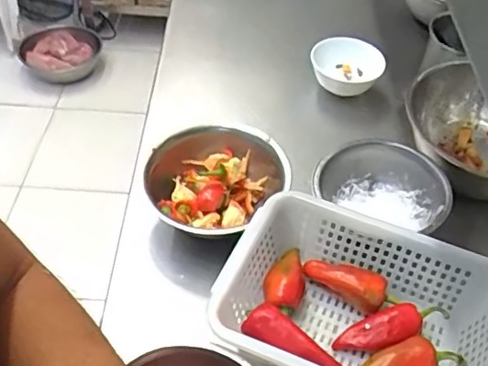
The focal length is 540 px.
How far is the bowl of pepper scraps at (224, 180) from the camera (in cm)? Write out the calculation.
Edge pixels: (144, 181), (291, 181)
Physical size ≈ 17.7 cm
Apparent size = 291 − 144 = 147 px
Distance from the camera = focal length × physical size ÷ apparent size = 540 × 17.7 ÷ 147 = 65.0 cm
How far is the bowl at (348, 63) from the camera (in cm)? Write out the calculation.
Edge pixels: (310, 62), (386, 62)
Physical size ≈ 11.5 cm
Apparent size = 386 − 310 = 76 px
Distance from the camera = focal length × physical size ÷ apparent size = 540 × 11.5 ÷ 76 = 81.7 cm
